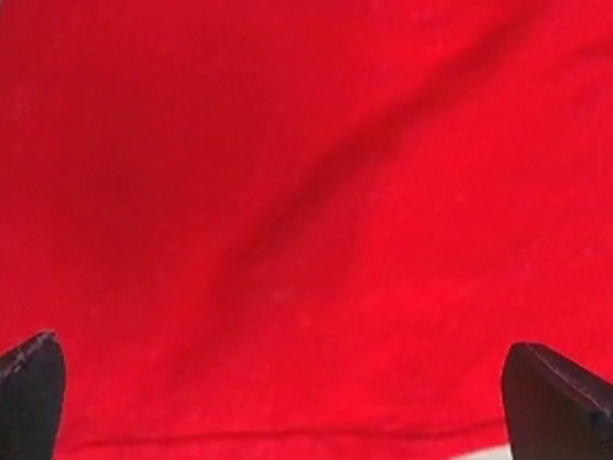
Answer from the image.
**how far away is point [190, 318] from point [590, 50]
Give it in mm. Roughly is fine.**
133

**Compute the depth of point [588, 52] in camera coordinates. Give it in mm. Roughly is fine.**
235

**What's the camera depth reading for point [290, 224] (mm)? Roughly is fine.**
221

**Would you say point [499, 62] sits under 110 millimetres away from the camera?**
No.

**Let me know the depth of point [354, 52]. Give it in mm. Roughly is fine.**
215

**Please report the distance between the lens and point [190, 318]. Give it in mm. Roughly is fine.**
219

